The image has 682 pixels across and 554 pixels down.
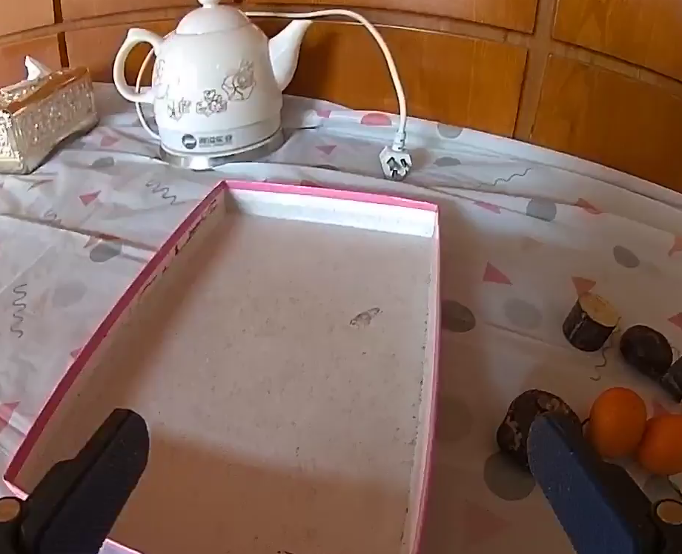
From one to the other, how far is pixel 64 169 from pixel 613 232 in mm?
617

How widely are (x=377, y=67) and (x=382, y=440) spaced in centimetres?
44.8

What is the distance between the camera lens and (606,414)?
209mm

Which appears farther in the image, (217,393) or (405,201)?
(405,201)

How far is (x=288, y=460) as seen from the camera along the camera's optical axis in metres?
0.210

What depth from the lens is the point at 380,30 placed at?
0.485 m

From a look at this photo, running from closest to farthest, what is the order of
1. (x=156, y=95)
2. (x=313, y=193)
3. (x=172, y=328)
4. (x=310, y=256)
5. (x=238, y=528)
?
(x=238, y=528) → (x=172, y=328) → (x=310, y=256) → (x=313, y=193) → (x=156, y=95)

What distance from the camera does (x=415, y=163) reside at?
49.2 centimetres

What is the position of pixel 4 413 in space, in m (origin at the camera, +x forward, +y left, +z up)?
(0.212, 0.205, -0.083)

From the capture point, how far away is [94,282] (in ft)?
1.034

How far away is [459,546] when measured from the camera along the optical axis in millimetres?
178

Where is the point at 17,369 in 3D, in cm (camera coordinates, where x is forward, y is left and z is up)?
(24.0, 21.3, -6.1)

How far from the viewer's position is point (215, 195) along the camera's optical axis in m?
0.364

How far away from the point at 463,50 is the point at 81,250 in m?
0.455

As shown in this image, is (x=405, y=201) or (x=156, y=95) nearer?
(x=405, y=201)

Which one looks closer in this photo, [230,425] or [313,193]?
[230,425]

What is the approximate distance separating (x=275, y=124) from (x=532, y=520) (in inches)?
18.13

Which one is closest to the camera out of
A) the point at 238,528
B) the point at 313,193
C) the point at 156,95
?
the point at 238,528

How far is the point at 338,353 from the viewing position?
10.55 inches

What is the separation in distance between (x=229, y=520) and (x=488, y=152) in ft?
1.538

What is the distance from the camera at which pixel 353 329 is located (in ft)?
0.930

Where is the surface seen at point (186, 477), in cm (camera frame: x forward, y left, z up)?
(19.8, 7.5, -9.8)

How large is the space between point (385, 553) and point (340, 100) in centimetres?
51.7
